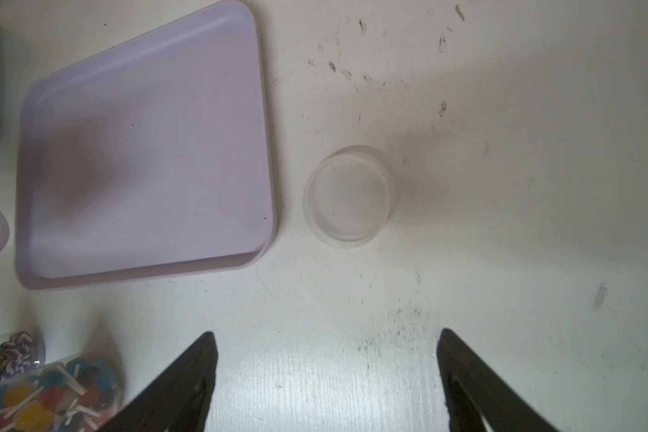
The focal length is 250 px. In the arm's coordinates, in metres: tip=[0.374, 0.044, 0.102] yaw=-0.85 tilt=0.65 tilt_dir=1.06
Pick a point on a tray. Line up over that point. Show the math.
Tray: at (146, 180)
Going straight down, the gripper lands at: (353, 297)
Offset right in the image: about -0.202 m
Offset up in the image: about 0.093 m
Image right, in the arm's axes = (cos(yaw), sin(yaw)) = (cos(-0.85), sin(-0.85)) = (0.660, -0.751)
Image up, in the arm's axes = (-sin(yaw), cos(yaw)) = (0.751, 0.660)
Move = offset right * image right + offset up * image up = -0.202 * (0.660, -0.751) + 0.093 * (0.751, 0.660) = (-0.063, 0.213) m
New position = tip + move = (0.374, 0.044) + (-0.063, 0.213) = (0.311, 0.257) m
Distance to move = sqrt((-0.063)^2 + 0.213^2) = 0.222 m
Lined up before moving (within 0.02 m)? 0.222 >= 0.02, so no
